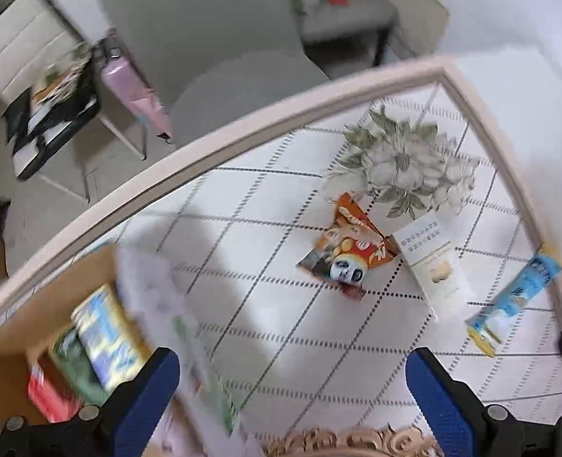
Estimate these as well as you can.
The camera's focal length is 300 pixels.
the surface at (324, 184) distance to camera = 0.30 meters
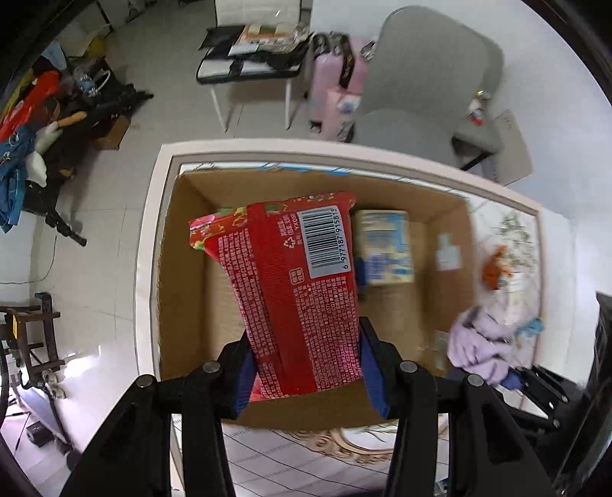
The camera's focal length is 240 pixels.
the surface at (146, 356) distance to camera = 0.28 meters
